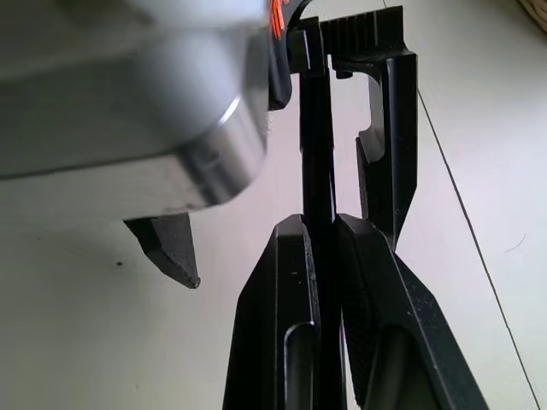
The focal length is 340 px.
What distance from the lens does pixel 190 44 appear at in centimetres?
3.8

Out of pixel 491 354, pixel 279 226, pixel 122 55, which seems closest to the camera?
pixel 122 55

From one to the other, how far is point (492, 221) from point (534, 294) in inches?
2.14

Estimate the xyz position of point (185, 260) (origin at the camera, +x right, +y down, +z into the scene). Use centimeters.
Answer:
(-3.0, 2.1, 12.3)

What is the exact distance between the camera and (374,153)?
0.347ft

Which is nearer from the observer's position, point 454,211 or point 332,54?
point 332,54

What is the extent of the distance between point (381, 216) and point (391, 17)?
0.059 meters

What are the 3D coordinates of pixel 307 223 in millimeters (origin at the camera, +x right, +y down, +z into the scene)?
(11, 5, 93)

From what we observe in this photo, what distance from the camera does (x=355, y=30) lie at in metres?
0.100

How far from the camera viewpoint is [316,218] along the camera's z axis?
0.303ft

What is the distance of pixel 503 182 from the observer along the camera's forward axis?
0.806 ft

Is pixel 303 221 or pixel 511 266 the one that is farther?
pixel 511 266

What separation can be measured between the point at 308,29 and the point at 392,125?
0.122 feet

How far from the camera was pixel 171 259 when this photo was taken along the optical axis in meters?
0.116

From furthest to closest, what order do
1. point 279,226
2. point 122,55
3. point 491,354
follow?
point 491,354 → point 279,226 → point 122,55

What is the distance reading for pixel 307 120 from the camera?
10.0 cm

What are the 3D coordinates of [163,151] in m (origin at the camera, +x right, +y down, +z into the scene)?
(-0.013, -0.007, 0.042)

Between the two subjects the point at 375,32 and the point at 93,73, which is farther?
the point at 375,32

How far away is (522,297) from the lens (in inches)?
8.67

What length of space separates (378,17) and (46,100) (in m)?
0.092

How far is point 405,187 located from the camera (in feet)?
0.339

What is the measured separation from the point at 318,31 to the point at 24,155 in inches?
3.31

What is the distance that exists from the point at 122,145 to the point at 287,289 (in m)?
0.038
